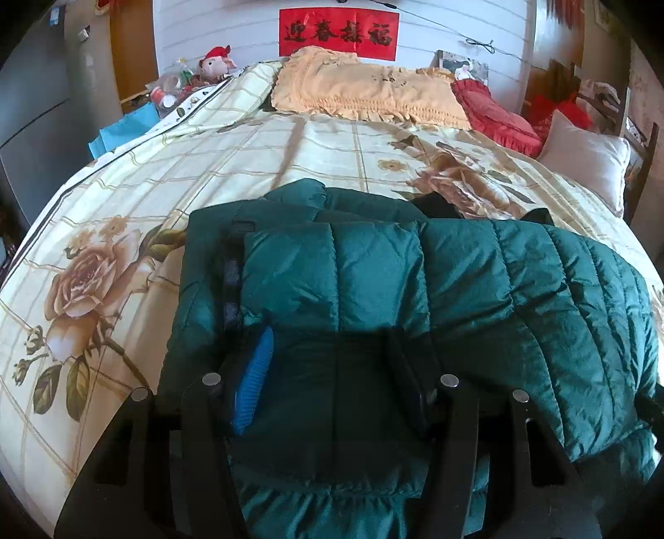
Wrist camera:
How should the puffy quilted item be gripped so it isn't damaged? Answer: Gently, without pulling or snagging the fabric.
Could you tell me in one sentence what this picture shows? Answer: A gripper holds a folded, dark green quilted garment over a bed with a floral cover, with pillows and a red sign with Chinese characters behind it.
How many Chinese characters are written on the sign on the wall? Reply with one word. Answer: Four
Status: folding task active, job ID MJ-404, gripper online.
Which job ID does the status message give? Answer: The job ID is MJ-404.
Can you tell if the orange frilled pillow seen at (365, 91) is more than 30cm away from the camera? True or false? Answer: True.
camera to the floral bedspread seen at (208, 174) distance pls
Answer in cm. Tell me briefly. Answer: 31.6cm or so.
